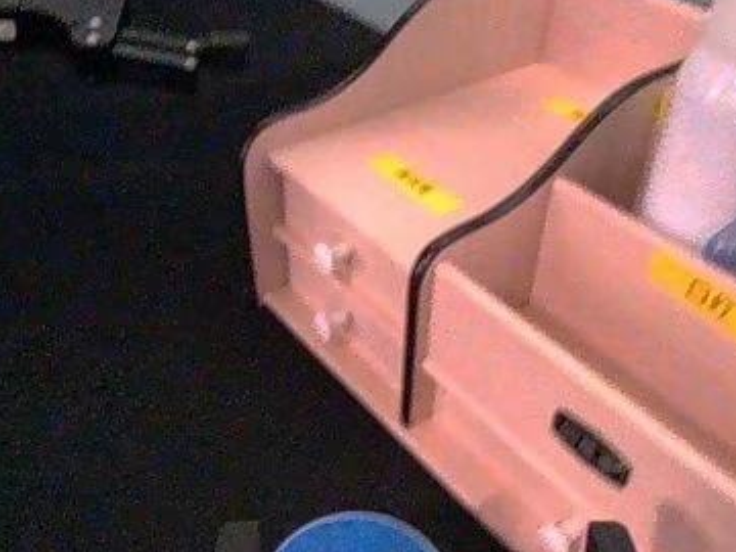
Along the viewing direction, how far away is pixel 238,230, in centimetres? Looks like 45.0 cm.
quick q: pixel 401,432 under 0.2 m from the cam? No.
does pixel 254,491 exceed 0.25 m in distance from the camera Yes.
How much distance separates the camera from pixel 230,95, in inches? The camera is 22.7 in from pixel 230,95.
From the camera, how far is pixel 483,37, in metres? Around 0.397 m.
